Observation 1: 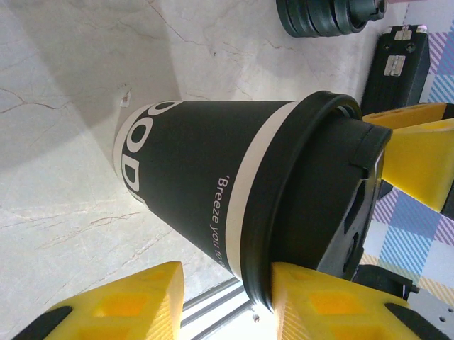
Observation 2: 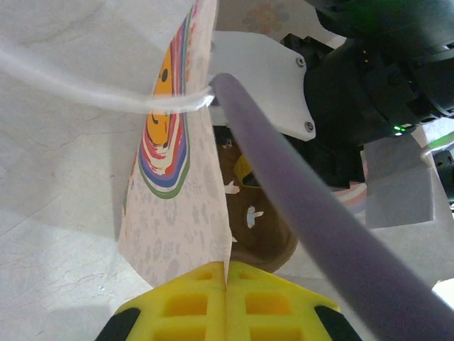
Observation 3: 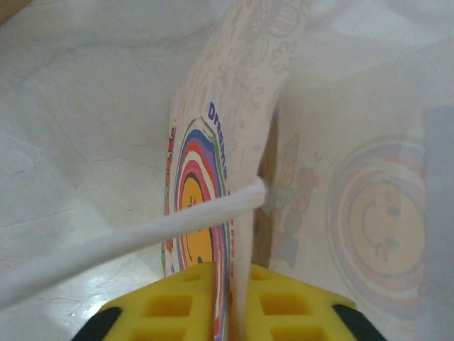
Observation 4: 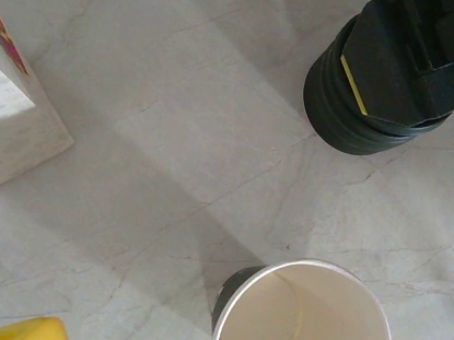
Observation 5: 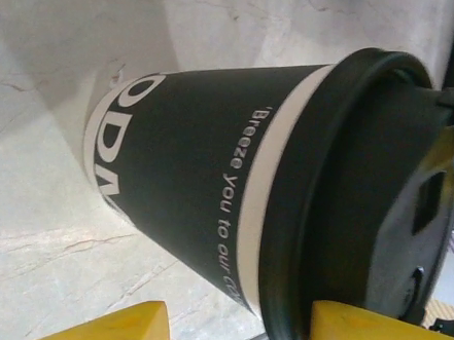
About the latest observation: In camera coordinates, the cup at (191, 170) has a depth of 107 millimetres.
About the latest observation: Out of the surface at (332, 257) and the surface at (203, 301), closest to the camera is the surface at (332, 257).
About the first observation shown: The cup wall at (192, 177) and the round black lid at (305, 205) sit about 43 millimetres from each other.
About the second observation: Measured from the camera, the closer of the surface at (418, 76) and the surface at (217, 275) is the surface at (217, 275).
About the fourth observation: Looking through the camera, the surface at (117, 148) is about 302 millimetres away.
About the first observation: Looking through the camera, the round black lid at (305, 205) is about 84 millimetres away.
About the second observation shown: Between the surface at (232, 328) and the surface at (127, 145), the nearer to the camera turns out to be the surface at (232, 328).
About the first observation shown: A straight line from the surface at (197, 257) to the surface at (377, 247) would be 604 millimetres long.
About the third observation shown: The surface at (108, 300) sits 303 millimetres from the camera.
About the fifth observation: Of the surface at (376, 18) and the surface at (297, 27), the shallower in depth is the surface at (297, 27).
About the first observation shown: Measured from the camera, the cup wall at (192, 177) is 105 millimetres away.
